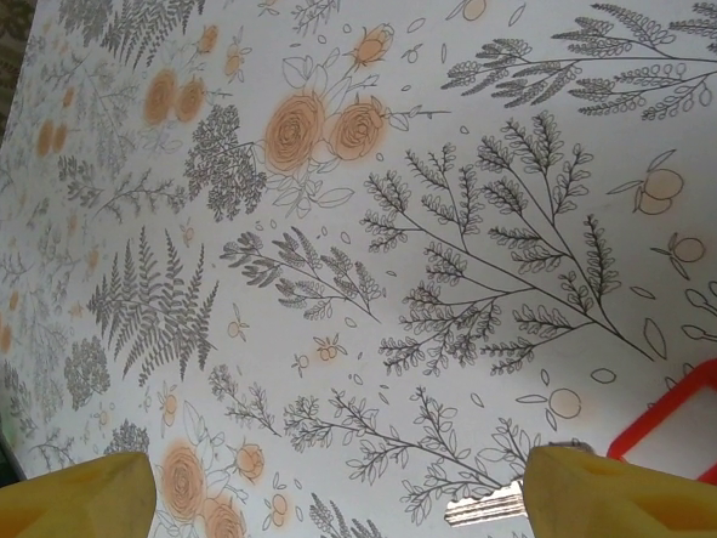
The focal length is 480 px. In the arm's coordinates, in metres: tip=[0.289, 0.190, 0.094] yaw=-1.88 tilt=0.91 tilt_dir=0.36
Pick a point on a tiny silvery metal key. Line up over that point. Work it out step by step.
Tiny silvery metal key: at (484, 503)
Where the gripper would land: (493, 440)
Error right in the picture ≈ -0.005 m
Error up in the picture ≈ -0.020 m
Picture right, in the arm's axes = (cos(yaw), sin(yaw)) = (cos(-1.88), sin(-1.88)) = (-0.304, -0.953)
Picture up, in the arm's axes = (-sin(yaw), cos(yaw)) = (0.953, -0.304)
Move = error right × picture right + error up × picture up = -0.005 × (-0.304, -0.953) + (-0.020) × (0.953, -0.304) = (-0.018, 0.011) m
Goal = tip + move = (0.289, 0.190) + (-0.018, 0.011) = (0.271, 0.201) m
Length of the move = √((-0.018)² + 0.011²) = 0.021 m
Lined up before the move (within 0.02 m)? 0.021 ≥ 0.02, so no
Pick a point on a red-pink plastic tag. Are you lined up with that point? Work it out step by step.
Red-pink plastic tag: at (660, 412)
Where the gripper would land: (493, 440)
Error right in the picture ≈ 0.048 m
Error up in the picture ≈ 0.008 m
Picture right, in the arm's axes = (cos(yaw), sin(yaw)) = (cos(-1.88), sin(-1.88)) = (-0.304, -0.953)
Picture up, in the arm's axes = (-sin(yaw), cos(yaw)) = (0.953, -0.304)
Move = error right × picture right + error up × picture up = 0.048 × (-0.304, -0.953) + 0.008 × (0.953, -0.304) = (-0.007, -0.048) m
Goal = tip + move = (0.289, 0.190) + (-0.007, -0.048) = (0.282, 0.142) m
Length of the move = √((-0.007)² + (-0.048)²) = 0.049 m
Lined up (within 0.02 m)? 0.049 ≥ 0.02, so no
